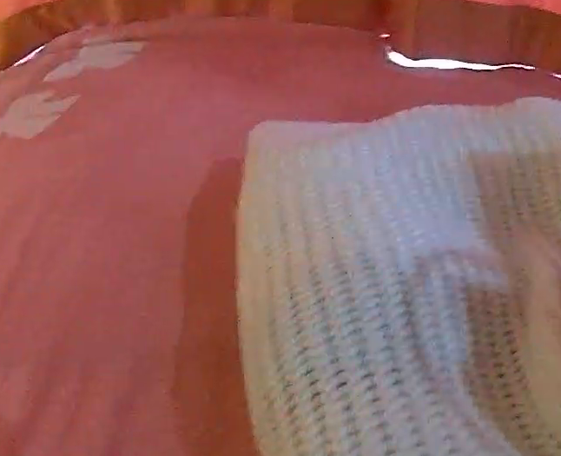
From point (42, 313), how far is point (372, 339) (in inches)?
6.86

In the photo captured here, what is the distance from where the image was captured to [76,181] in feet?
1.172

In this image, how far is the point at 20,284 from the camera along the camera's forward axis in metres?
0.274

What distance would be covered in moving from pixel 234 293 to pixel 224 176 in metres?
0.112

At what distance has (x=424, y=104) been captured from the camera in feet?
1.446

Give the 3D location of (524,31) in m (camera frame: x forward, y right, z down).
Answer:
(0.513, 0.245, -0.226)

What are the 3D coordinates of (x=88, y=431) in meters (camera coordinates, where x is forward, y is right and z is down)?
(0.197, -0.081, 0.076)

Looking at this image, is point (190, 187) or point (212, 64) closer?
point (190, 187)

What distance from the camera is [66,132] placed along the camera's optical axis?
1.390ft

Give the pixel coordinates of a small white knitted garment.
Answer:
(458,349)

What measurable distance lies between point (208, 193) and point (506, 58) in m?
0.382

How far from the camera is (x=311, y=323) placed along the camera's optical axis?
18.0 centimetres

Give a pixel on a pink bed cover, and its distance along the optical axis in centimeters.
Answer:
(6,314), 25.5 centimeters

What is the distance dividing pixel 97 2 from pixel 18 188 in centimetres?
30.3

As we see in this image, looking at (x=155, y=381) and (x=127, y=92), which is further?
(x=127, y=92)

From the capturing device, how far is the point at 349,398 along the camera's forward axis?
0.153 meters

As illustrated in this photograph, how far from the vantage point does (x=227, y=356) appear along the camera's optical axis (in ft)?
0.743

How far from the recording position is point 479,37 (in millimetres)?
512

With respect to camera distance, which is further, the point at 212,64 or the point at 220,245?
the point at 212,64
